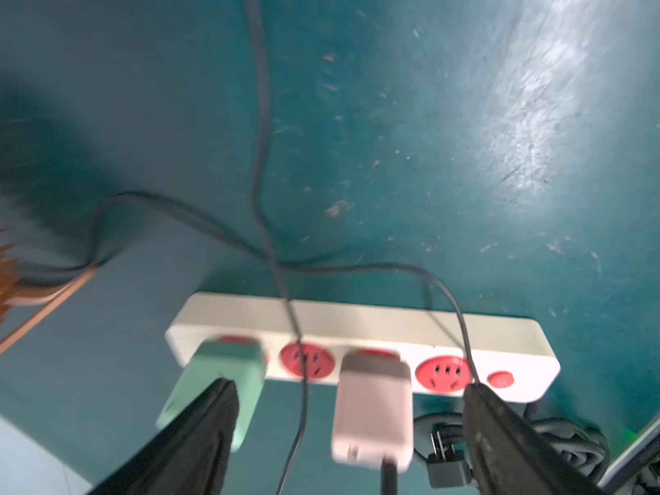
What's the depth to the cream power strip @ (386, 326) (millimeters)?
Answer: roughly 176 mm
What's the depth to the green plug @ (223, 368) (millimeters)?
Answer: roughly 159 mm
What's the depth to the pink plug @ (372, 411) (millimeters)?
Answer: roughly 150 mm
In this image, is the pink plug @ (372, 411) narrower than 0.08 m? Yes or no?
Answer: yes
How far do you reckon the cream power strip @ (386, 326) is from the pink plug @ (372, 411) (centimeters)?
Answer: roughly 4.5 cm
